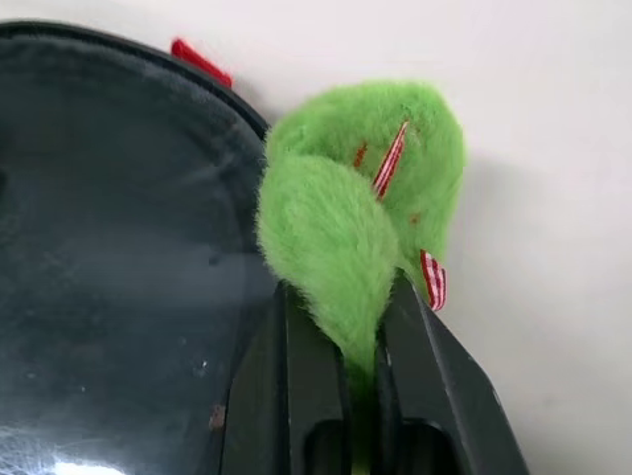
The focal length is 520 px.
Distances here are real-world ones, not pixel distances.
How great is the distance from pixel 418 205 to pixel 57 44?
122mm

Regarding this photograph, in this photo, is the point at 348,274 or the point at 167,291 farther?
the point at 167,291

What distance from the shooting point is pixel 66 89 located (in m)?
0.147

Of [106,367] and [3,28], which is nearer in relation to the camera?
[106,367]

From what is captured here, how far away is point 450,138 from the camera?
4.19 inches

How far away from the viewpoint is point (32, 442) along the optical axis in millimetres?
104

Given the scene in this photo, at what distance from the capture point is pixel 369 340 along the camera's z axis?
0.227 ft

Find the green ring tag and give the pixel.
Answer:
(360, 211)

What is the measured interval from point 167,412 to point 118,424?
0.034ft

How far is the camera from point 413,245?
10.7cm

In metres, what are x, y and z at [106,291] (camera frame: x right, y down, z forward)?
(-0.049, 0.013, 0.118)

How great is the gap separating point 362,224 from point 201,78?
0.092 meters

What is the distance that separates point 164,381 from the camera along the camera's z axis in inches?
4.32

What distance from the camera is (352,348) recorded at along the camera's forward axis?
0.069m

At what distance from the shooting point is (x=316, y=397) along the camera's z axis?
0.062 m

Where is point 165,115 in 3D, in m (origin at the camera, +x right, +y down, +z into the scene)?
(-0.042, -0.034, 0.144)

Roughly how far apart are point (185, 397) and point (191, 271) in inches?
1.13

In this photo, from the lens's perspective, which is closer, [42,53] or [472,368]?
[472,368]
